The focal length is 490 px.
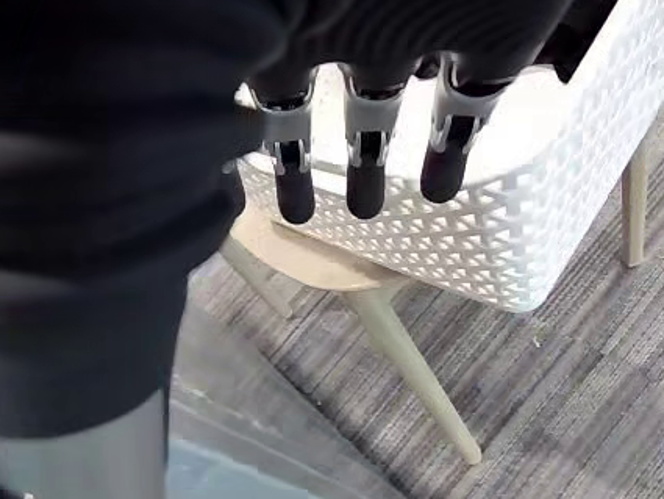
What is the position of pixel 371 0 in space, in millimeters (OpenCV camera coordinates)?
(5, -36, 77)

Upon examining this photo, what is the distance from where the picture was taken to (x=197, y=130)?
5.4cm

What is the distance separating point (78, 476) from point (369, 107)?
11.6 centimetres

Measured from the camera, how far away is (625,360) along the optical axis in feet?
2.194

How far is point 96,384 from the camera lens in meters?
0.059

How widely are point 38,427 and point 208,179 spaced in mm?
39

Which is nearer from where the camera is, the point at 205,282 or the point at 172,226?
the point at 172,226

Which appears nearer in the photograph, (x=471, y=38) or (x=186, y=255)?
(x=186, y=255)

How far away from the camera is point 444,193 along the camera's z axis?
173 mm

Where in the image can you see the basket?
(560, 202)

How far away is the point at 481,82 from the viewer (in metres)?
0.111

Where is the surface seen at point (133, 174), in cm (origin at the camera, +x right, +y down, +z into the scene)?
(-2.1, -0.8, 5.0)

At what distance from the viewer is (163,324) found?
6.0 cm

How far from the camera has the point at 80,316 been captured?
5.4 cm

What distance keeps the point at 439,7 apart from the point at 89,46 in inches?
2.21

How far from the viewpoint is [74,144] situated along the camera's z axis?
0.046 metres

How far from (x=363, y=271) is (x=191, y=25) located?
0.304m

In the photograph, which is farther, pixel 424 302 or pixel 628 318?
pixel 424 302
